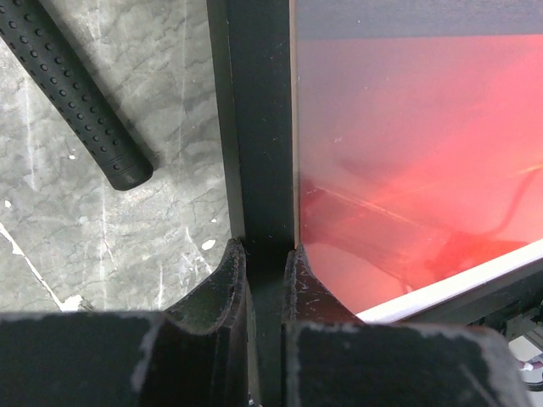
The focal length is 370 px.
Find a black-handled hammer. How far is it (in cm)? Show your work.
Position in the image: (66, 93)
Edge pixels: (49, 99), (86, 72)
Apparent size = sqrt((86 - 49)**2 + (99 - 72)**2) = 46 px
True size ~ 1.8 cm
Distance from the camera = focal length * true size / apparent size = 370 * 1.8 / 46 = 14.5 cm
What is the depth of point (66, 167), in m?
0.169
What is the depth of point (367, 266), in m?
0.189
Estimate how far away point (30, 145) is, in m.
0.160
